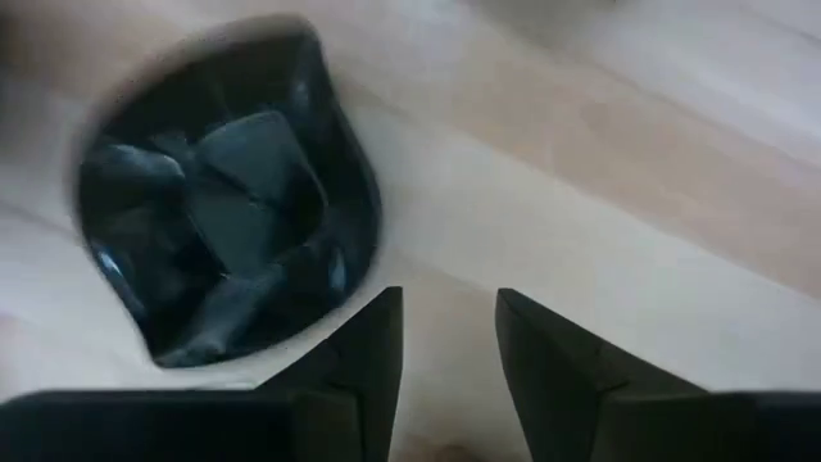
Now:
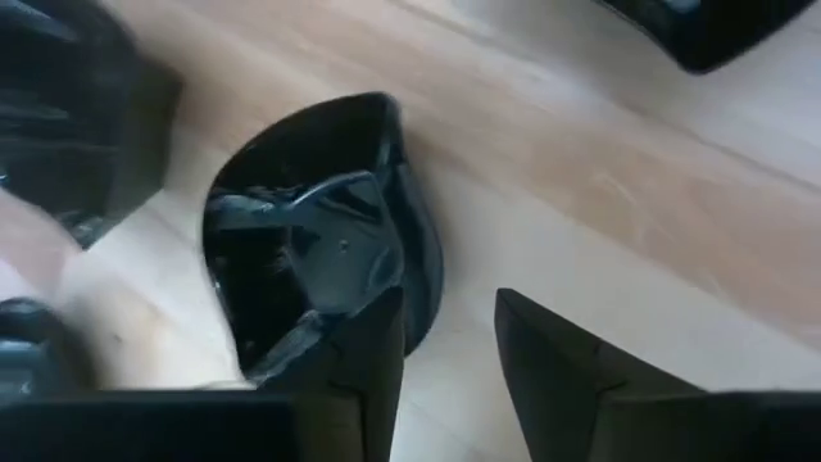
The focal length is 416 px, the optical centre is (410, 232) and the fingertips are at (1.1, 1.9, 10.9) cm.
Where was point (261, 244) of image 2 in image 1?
[157, 202]
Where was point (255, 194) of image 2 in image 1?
[148, 143]
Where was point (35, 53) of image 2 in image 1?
out of view
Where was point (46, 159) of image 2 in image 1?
out of view
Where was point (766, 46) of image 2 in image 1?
out of view
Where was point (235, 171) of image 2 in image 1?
[126, 115]
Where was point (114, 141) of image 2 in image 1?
out of view
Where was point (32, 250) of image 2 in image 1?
out of view
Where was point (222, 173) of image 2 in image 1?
[110, 119]
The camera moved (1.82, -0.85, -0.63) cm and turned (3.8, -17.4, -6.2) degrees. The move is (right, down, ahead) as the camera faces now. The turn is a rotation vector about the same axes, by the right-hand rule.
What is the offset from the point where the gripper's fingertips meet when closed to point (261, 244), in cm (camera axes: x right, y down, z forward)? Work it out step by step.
Match in image 1: (157, 202)
Lens distortion: small
Without the rotation = (157, 202) rotated by (-3.8, 17.4, 6.2) degrees = (310, 214)
Disparity in x = 310 − 261 = 49 px
Pixels from centre = 310 − 410 = -100 px
Depth = (focal length × move right − pixels from centre × move ahead) / disparity = (416 × 1.82 − (-100) × (-0.63)) / 49 = (757.12 − 63) / 49 = 694.12 / 49 = 14.2 cm
Right of the camera = (x − centre x) × depth / focal length = (261 − 410) × 14.2 / 416 = -5.1 cm
Down from the camera = (y − centre y) × depth / focal length = (244 − 232) × 14.2 / 416 = 0.4 cm
Offset = (right, down, depth) − fingertips = (-5.1, 0.4, 14.2) − (1.1, 1.9, 10.9) = (-6.2, -1.5, 3.3) cm
Between the fingers? no
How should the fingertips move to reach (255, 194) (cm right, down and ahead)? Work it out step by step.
Match in image 1: (148, 143)
Lens distortion: small
Without the rotation = (148, 143) rotated by (-3.8, 17.4, 6.2) degrees = (310, 163)
Disparity in x = 310 − 255 = 55 px
Pixels from centre = 310 − 410 = -100 px
Depth = (focal length × move right − pixels from centre × move ahead) / disparity = (416 × 1.82 − (-100) × (-0.63)) / 55 = (757.12 − 63) / 55 = 694.12 / 55 = 12.6 cm
Right of the camera = (x − centre x) × depth / focal length = (255 − 410) × 12.6 / 416 = -4.7 cm
Down from the camera = (y − centre y) × depth / focal length = (194 − 232) × 12.6 / 416 = -1.2 cm
Offset = (right, down, depth) − fingertips = (-4.7, -1.2, 12.6) − (1.1, 1.9, 10.9) = (-5.8, -3.1, 1.7) cm
Between the fingers? no
